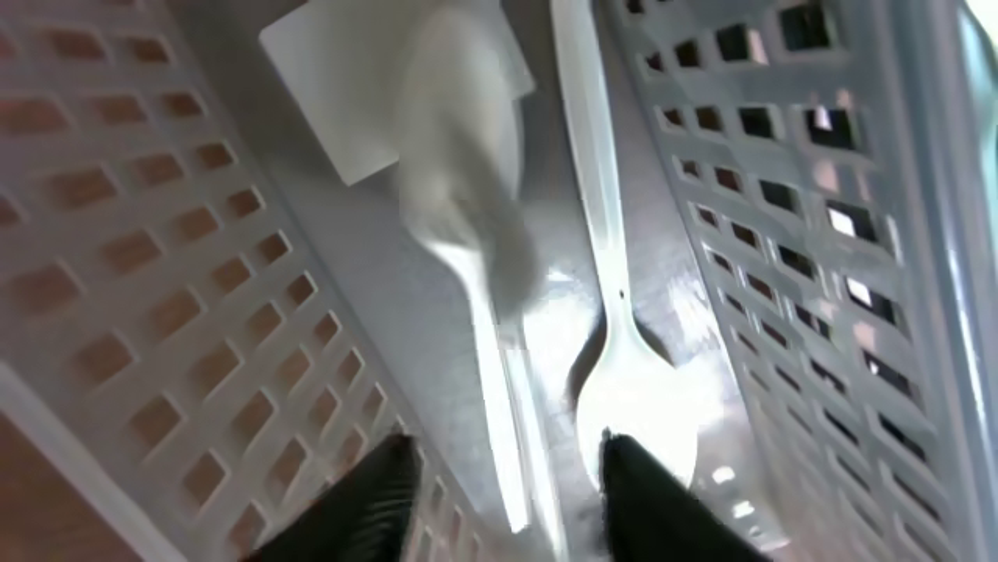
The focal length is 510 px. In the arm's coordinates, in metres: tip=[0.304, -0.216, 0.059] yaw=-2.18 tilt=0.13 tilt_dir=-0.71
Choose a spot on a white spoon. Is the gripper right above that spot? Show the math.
White spoon: at (635, 403)
Spot straight below the gripper: (497, 318)
Gap right in the image ≈ 0.046 m
Gap up in the image ≈ -0.030 m
Image right, in the arm's axes = (cos(yaw), sin(yaw)) = (cos(-2.18), sin(-2.18)) = (-0.572, -0.820)
Image up, in the arm's axes = (-sin(yaw), cos(yaw)) = (0.820, -0.572)
Move = gap right × image right + gap up × image up = 0.046 × (-0.572, -0.820) + (-0.030) × (0.820, -0.572) = (-0.051, -0.021) m
Goal = tip + move = (0.304, -0.216) + (-0.051, -0.021) = (0.253, -0.237) m
Length of the move = √((-0.051)² + (-0.021)²) = 0.055 m
Lined up (within 0.02 m)? 0.055 ≥ 0.02, so no
